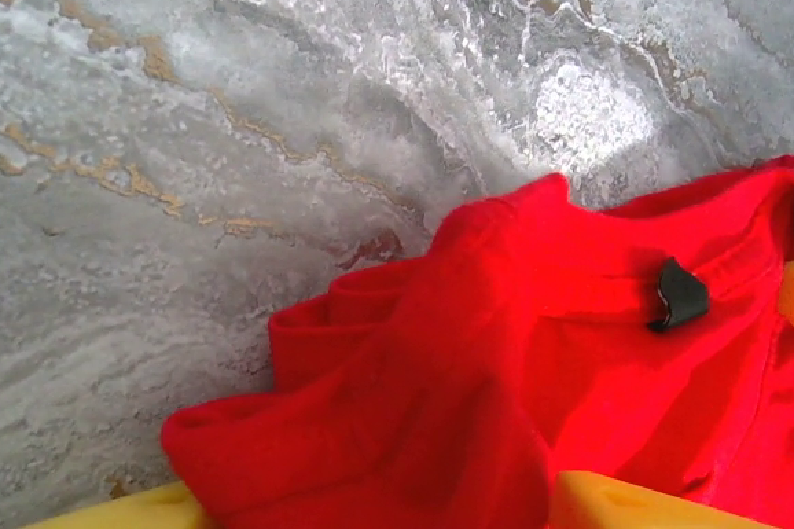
Q: Sideways bump of the small black tag at (x=683, y=294) with the gripper: trailing edge is right or left, camera view?
A: Left.
Q: If the camera pans steadily, which direction, left or right, keeps the small black tag at (x=683, y=294) in view the longest?
A: Right.
